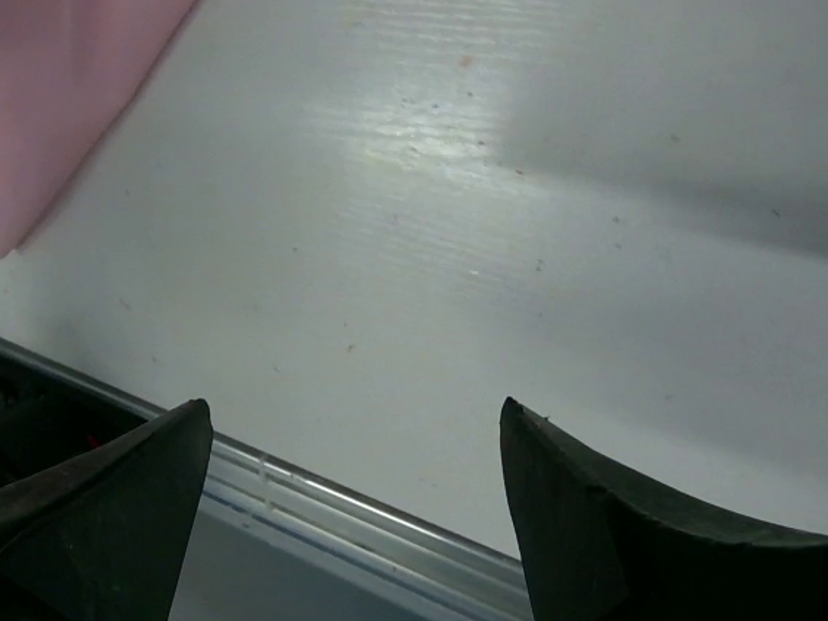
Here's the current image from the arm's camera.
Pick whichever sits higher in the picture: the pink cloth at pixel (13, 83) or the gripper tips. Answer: The pink cloth at pixel (13, 83).
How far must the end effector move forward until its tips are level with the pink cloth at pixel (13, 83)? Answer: Approx. 21.9 centimeters.
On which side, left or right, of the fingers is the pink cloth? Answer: left
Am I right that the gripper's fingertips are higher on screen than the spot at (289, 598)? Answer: Yes.
